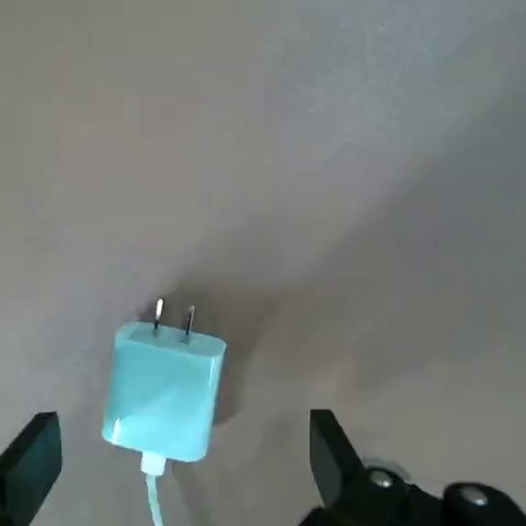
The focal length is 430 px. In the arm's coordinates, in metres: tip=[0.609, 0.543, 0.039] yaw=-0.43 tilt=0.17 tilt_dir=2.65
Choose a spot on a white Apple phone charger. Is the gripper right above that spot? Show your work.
White Apple phone charger: pixel (162, 391)
Going straight down, the gripper lands at: (189, 411)
Offset right in the image ~ -0.010 m
Offset up in the image ~ 0.007 m
Image right, in the arm's axes = (cos(yaw), sin(yaw)) = (cos(-0.43), sin(-0.43)) = (0.909, -0.417)
Image up, in the arm's axes = (-sin(yaw), cos(yaw)) = (0.417, 0.909)
Move = offset right * image right + offset up * image up = -0.010 * (0.909, -0.417) + 0.007 * (0.417, 0.909) = (-0.006, 0.011) m
New position = tip + move = (0.609, 0.543) + (-0.006, 0.011) = (0.603, 0.554) m
Length of the move = sqrt((-0.006)**2 + 0.011**2) = 0.013 m
Lined up (within 0.02 m)? 0.013 < 0.02, so yes
